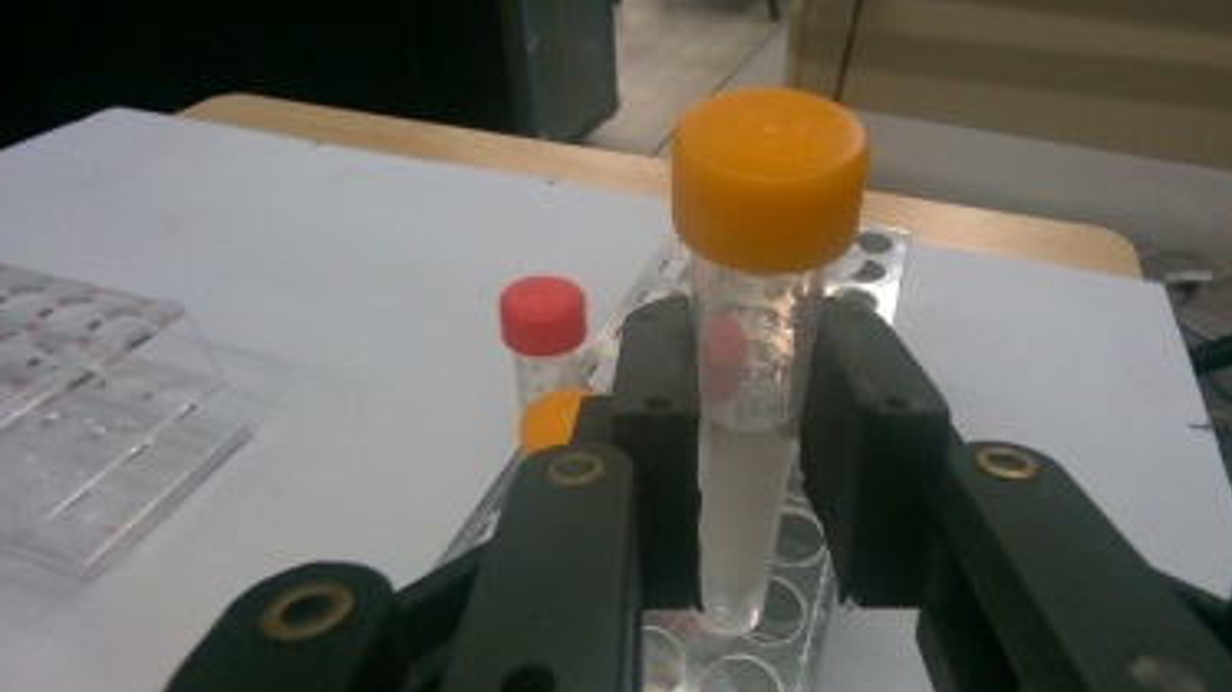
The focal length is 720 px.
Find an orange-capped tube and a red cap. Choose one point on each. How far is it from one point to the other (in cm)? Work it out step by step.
Orange-capped tube: pixel (769, 143), depth ~ 6.6 cm
Red cap: pixel (541, 301), depth ~ 17.3 cm
Gap in the image plane ~ 4.4 cm
Depth gap = 17.3 - 6.6 = 10.7 cm
Straight-line distance = sqrt(gap in the image plane**2 + depth gap**2) = sqrt(4.4**2 + 10.7**2) = 11.6 cm
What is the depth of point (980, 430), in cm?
33.3
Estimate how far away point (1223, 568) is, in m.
0.279
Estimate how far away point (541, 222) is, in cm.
46.5
